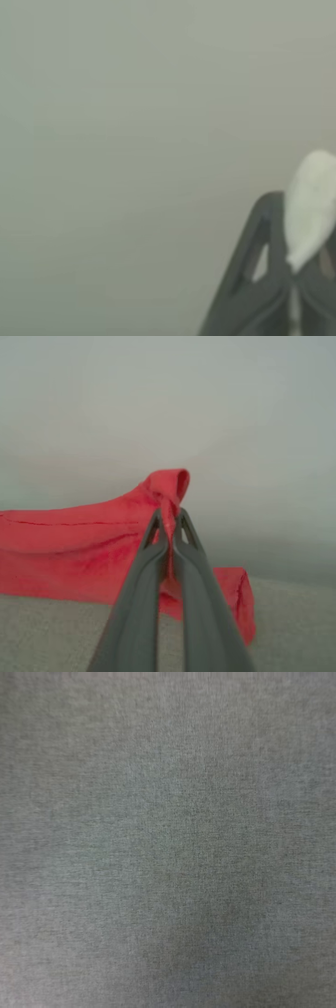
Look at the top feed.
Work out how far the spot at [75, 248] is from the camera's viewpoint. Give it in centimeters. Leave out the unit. 35.3
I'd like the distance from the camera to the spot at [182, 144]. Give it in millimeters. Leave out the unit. 299
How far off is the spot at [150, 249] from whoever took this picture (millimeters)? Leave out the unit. 342
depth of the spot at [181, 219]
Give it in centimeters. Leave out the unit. 32.6
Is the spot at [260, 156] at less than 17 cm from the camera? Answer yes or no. no
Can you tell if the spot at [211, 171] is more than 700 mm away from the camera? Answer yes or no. no
